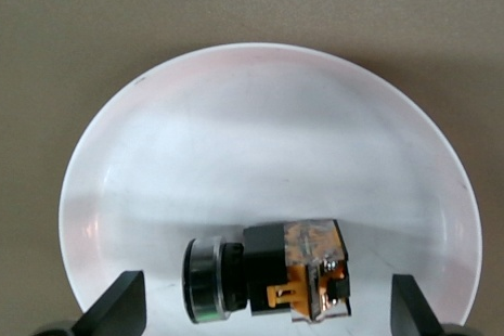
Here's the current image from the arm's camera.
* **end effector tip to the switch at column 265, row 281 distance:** 0.3 cm
